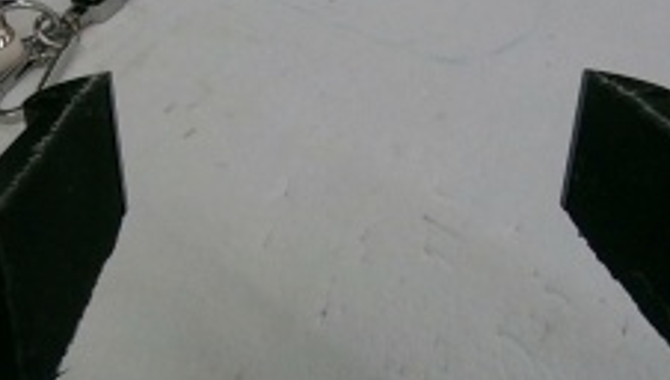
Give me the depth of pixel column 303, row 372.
16.6 cm
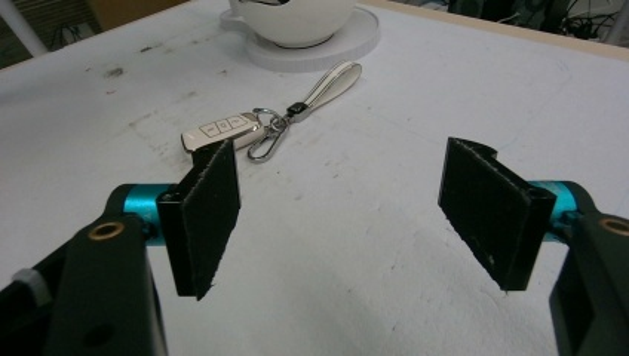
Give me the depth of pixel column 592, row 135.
23.3 cm
